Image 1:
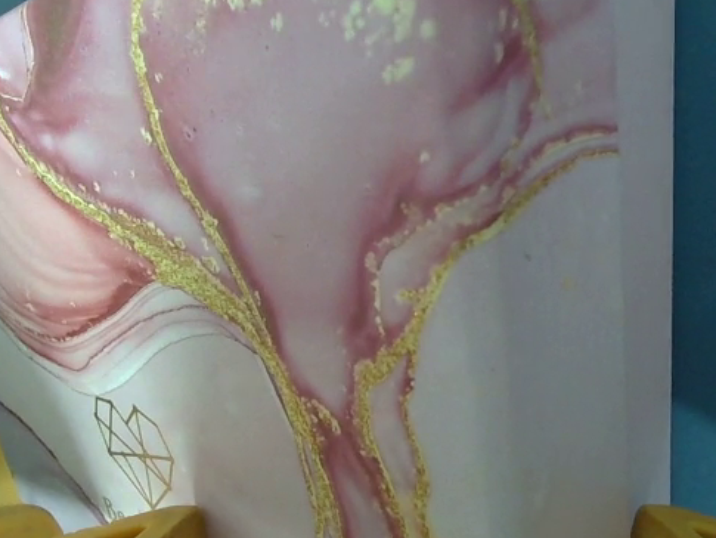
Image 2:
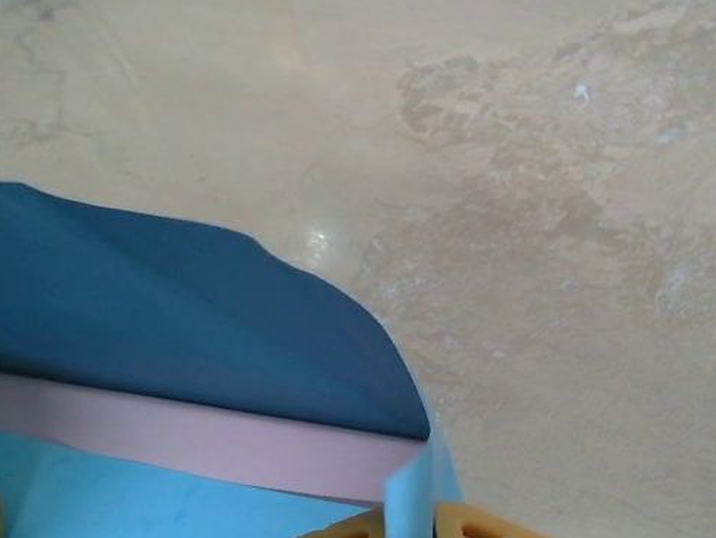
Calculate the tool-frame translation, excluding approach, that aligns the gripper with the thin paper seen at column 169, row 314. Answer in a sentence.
It needs 0.046 m to the left and 0.026 m up.

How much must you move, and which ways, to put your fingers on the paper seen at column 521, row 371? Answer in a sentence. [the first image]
Move the gripper 0.009 m to the right, 0.045 m up and 0.024 m back.

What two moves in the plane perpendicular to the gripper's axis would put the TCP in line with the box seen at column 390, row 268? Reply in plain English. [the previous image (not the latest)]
0.002 m to the left and 0.054 m up to line up with the box seen at column 390, row 268.

